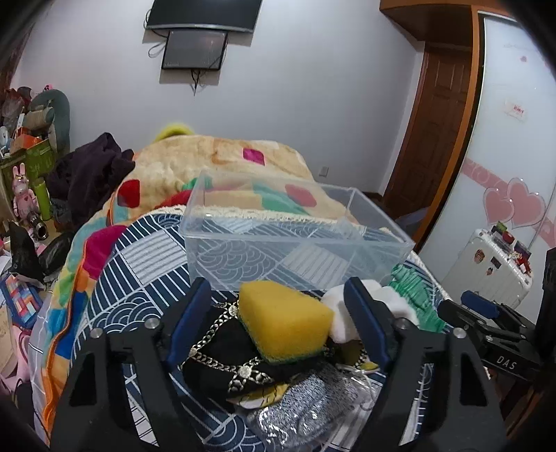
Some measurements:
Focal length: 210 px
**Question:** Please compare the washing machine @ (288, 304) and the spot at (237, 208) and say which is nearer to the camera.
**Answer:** not in view

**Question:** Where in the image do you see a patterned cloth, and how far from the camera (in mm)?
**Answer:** (146, 257), 214 mm

